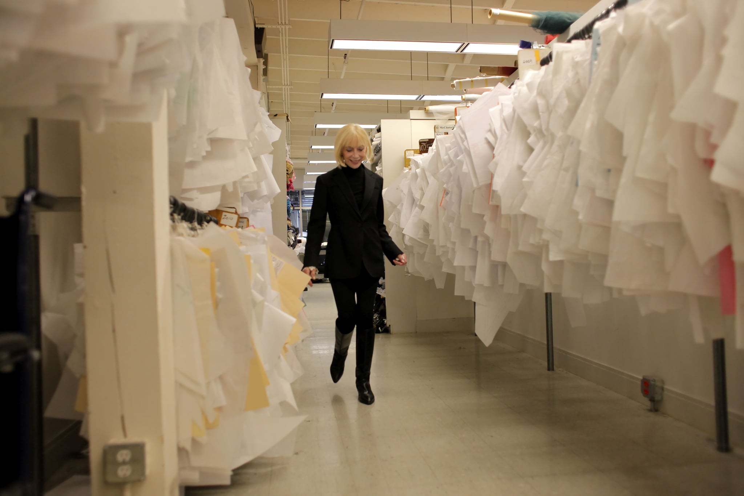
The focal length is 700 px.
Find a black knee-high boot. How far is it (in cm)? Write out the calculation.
Location: (364, 364)
Endpoints: (364, 329), (364, 404)
Size in pixels = 404 - 329 = 75 px
True size ≈ 44.8 cm
Distance = focal length · true size / size in pixels = 700 · 44.8 / 75 = 418.1 cm
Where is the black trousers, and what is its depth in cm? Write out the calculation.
Location: (355, 302)
Endpoints: (350, 331), (362, 267)
Size in pixels = √((362 - 350)² + (331 - 267)²) = 65 px
True size ≈ 39.5 cm
Distance = focal length · true size / size in pixels = 700 · 39.5 / 65 = 425.4 cm
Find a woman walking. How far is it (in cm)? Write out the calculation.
Location: (352, 249)
Endpoints: (347, 126), (361, 401)
Size in pixels = √((361 - 347)² + (401 - 126)²) = 275 px
True size ≈ 167.0 cm
Distance = focal length · true size / size in pixels = 700 · 167.0 / 275 = 425.1 cm
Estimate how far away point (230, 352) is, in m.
2.57
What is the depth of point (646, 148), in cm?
231.6
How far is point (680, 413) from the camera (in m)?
3.55
